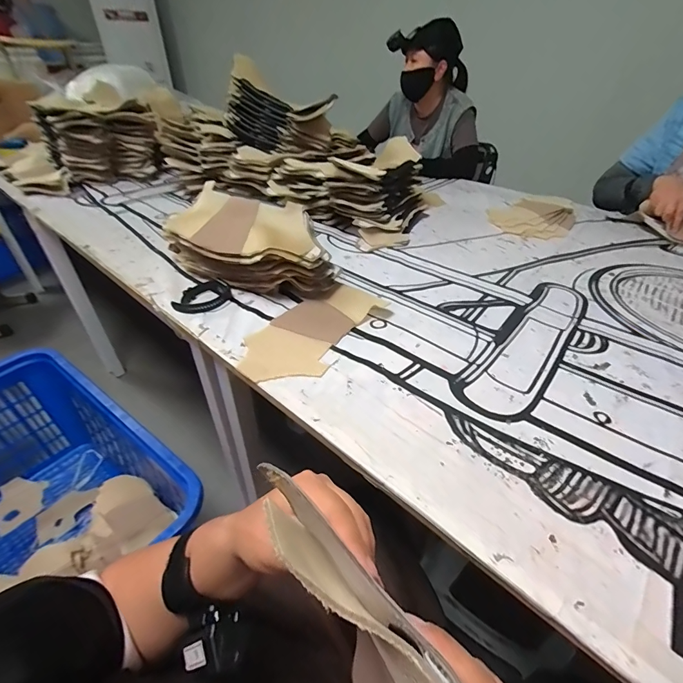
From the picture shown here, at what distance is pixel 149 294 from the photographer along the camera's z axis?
0.727 metres

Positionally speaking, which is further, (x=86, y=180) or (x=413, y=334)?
(x=86, y=180)

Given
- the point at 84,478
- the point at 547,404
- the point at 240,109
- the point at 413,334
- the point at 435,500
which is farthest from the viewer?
the point at 84,478

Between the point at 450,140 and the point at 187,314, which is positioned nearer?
the point at 187,314

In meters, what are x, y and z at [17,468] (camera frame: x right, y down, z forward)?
(-1.122, 0.441, 1.267)

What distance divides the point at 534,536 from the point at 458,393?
0.200 metres

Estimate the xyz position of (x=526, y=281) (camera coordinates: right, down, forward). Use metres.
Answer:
(0.395, -0.127, 0.782)

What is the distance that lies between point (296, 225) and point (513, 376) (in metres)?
0.449

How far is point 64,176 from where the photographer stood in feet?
4.308

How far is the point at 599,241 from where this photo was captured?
3.292ft

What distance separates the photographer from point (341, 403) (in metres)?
0.501

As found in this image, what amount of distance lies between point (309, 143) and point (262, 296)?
24.36 inches

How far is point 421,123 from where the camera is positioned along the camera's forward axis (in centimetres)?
162.6

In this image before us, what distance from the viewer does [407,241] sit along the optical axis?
36.24 inches

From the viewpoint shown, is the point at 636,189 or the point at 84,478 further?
the point at 84,478

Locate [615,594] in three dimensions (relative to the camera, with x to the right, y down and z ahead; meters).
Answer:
(0.245, 0.227, 0.328)

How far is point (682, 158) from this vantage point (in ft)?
3.566

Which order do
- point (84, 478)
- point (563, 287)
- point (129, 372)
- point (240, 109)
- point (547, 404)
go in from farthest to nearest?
point (129, 372), point (84, 478), point (240, 109), point (563, 287), point (547, 404)

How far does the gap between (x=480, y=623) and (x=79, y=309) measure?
5.941ft

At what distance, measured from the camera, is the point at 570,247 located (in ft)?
3.085

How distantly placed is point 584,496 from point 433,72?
164.7cm

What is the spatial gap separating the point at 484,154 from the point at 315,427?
6.756ft

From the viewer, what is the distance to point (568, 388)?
53.6 centimetres
